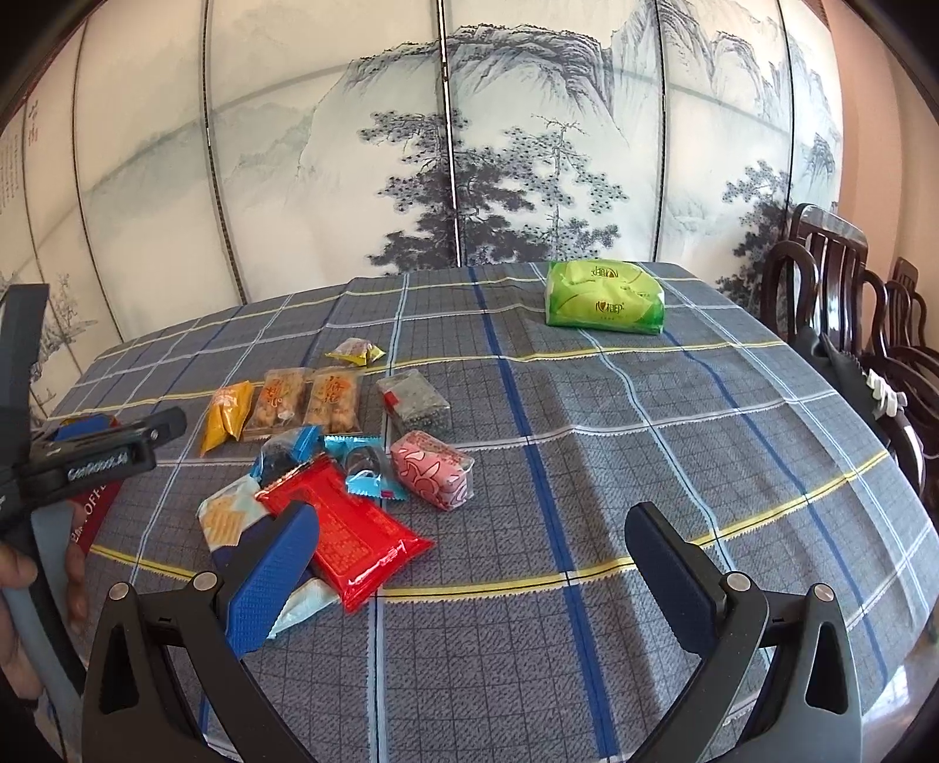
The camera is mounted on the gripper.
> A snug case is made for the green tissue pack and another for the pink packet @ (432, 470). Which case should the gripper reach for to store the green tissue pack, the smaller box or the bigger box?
the bigger box
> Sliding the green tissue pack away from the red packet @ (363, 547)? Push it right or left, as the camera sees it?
right
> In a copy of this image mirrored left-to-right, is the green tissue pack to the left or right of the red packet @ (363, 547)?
left
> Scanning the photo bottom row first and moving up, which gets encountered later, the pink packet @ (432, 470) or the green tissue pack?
the green tissue pack
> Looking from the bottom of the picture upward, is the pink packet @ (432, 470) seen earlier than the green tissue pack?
yes
